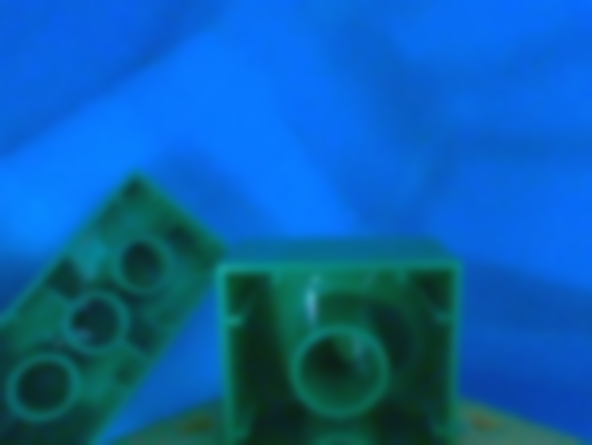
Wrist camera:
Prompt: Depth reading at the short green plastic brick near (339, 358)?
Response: 0.088 m

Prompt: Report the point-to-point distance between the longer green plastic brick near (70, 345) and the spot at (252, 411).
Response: 0.057 m

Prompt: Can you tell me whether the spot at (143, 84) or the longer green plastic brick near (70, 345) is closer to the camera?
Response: The longer green plastic brick near (70, 345)

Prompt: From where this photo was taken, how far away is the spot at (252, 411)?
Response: 0.081 m

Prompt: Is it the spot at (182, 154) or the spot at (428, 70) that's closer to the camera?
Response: The spot at (428, 70)

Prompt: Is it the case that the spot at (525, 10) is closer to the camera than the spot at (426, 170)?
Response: Yes

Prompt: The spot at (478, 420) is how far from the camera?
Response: 0.078 m

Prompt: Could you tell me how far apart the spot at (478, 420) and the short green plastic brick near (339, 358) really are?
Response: 0.023 m

